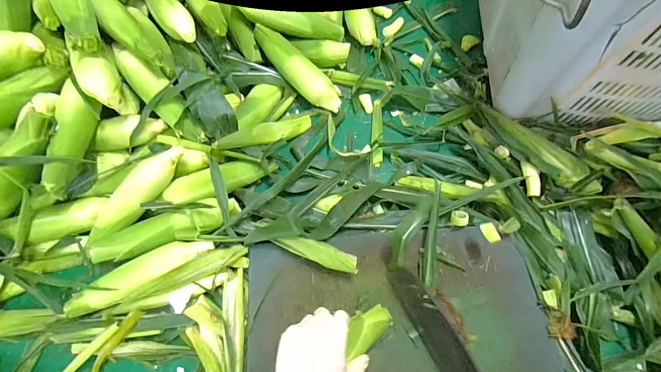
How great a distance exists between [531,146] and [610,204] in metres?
0.144

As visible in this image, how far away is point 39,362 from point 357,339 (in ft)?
1.601

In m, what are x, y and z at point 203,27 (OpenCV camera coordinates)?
(-0.251, -0.313, 0.635)

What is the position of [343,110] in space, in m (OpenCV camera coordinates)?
(0.026, -0.153, 0.650)

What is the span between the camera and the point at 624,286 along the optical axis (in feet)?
1.562

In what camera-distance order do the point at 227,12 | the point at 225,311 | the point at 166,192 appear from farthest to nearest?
the point at 227,12
the point at 166,192
the point at 225,311

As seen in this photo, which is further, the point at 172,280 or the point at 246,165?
the point at 246,165

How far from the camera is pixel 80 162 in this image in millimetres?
543

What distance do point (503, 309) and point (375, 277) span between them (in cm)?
18.9

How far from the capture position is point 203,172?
582 mm

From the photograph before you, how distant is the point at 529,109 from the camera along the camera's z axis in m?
0.583

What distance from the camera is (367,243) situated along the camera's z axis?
0.522 m

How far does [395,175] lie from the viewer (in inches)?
23.34

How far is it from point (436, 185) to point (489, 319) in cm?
20.9

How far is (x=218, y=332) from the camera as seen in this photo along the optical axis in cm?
47.6

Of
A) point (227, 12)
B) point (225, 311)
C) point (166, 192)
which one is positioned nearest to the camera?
point (225, 311)

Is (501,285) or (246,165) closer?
(501,285)

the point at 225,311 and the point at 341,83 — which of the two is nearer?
the point at 225,311

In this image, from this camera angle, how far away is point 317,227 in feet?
1.726

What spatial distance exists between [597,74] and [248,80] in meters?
0.586

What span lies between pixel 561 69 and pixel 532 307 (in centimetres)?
35.9

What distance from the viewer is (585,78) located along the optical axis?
1.588ft

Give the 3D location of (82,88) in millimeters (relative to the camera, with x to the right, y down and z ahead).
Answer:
(-392, -154, 507)
